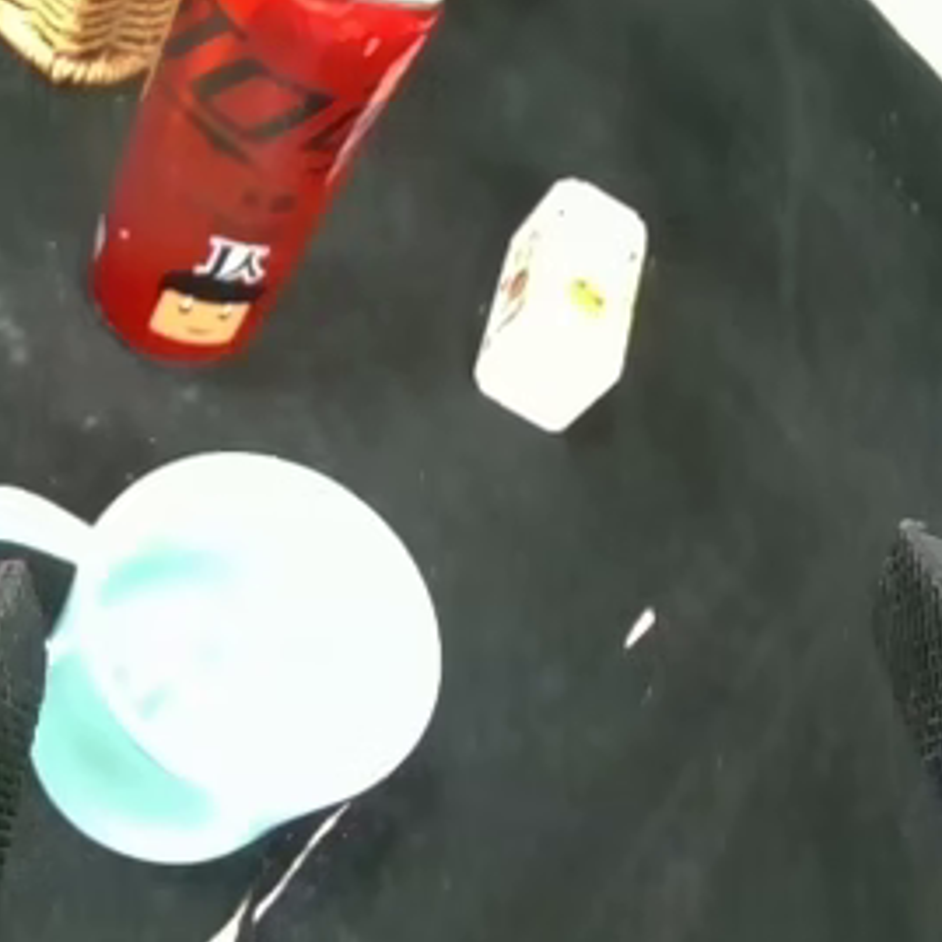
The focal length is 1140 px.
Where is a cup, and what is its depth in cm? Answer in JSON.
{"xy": [243, 649], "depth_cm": 23.2}
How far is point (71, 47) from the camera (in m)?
0.375
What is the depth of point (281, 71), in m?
0.264
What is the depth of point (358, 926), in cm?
32.0
